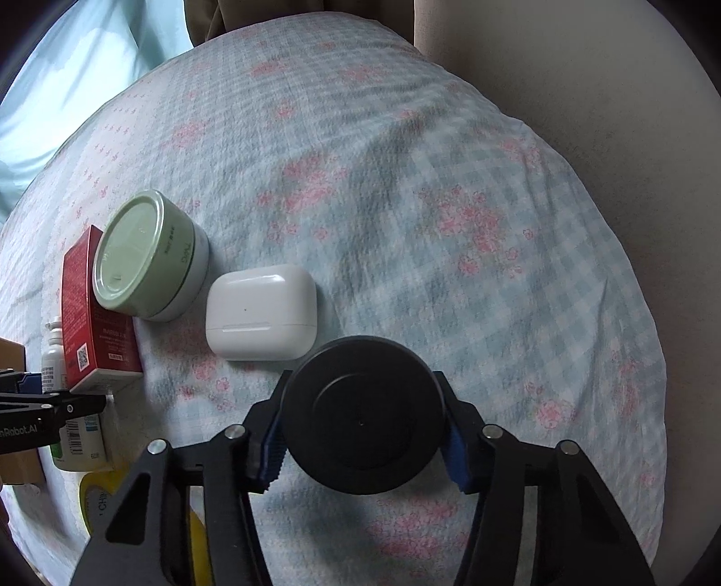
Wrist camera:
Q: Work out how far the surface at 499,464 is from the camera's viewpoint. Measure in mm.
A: 61
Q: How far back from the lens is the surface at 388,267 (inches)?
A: 5.2
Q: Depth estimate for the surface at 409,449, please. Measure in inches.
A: 3.1
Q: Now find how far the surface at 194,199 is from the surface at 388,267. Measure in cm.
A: 13.7
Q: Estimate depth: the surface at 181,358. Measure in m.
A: 0.127
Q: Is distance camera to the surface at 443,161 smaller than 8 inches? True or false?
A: True
